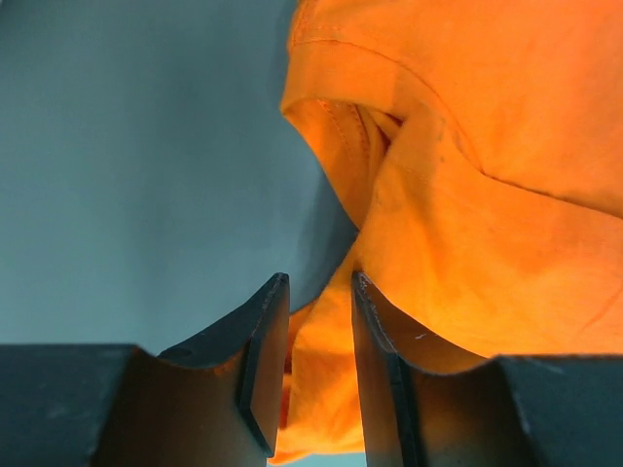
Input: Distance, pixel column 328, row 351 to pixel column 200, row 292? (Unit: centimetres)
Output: 6.4cm
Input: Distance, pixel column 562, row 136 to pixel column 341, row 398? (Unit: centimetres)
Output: 14.3cm
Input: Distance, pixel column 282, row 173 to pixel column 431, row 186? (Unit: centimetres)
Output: 5.7cm
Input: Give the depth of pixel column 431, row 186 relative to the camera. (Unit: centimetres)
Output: Looks like 13.5cm.
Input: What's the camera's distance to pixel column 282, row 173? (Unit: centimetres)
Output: Pixel column 282, row 173 sits about 15.0cm away.
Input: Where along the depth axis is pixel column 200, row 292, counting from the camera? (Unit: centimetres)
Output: About 17.3cm from the camera.
